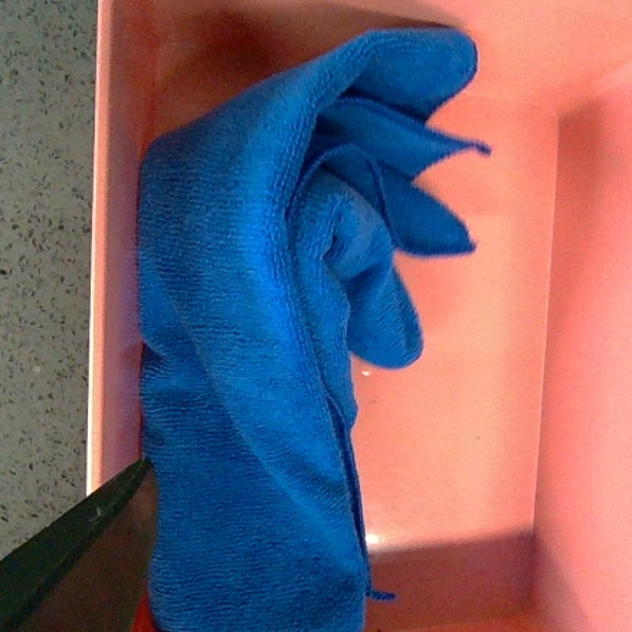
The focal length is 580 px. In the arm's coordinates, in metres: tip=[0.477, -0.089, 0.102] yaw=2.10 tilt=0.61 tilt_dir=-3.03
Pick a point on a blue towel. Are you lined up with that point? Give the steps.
Blue towel: pixel (245, 359)
Going straight down, the gripper lands at: (270, 414)
Offset right in the image: about -0.011 m
Offset up in the image: about 0.021 m
Image right, in the arm's axes = (cos(yaw), sin(yaw)) = (cos(2.10), sin(2.10)) = (-0.505, 0.863)
Image up, in the arm's axes = (-sin(yaw), cos(yaw)) = (-0.863, -0.505)
Move = offset right * image right + offset up * image up = -0.011 * (-0.505, 0.863) + 0.021 * (-0.863, -0.505) = (-0.013, -0.020) m
Target = tip + move = (0.477, -0.089) + (-0.013, -0.020) = (0.464, -0.109) m
Length of the move = sqrt((-0.013)^2 + (-0.020)^2) = 0.024 m
Lined up (within 0.02 m)? 0.024 >= 0.02, so no
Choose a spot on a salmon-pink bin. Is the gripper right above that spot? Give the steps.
Salmon-pink bin: pixel (618, 285)
Going straight down, the gripper lands at: (270, 414)
Offset right in the image: about 0.176 m
Offset up in the image: about 0.064 m
Image right, in the arm's axes = (cos(yaw), sin(yaw)) = (cos(2.10), sin(2.10)) = (-0.505, 0.863)
Image up, in the arm's axes = (-sin(yaw), cos(yaw)) = (-0.863, -0.505)
Move = offset right * image right + offset up * image up = 0.176 * (-0.505, 0.863) + 0.064 * (-0.863, -0.505) = (-0.144, 0.120) m
Target = tip + move = (0.477, -0.089) + (-0.144, 0.120) = (0.333, 0.031) m
Length of the move = sqrt((-0.144)^2 + 0.120^2) = 0.187 m
Lined up (within 0.02 m)? 0.187 >= 0.02, so no
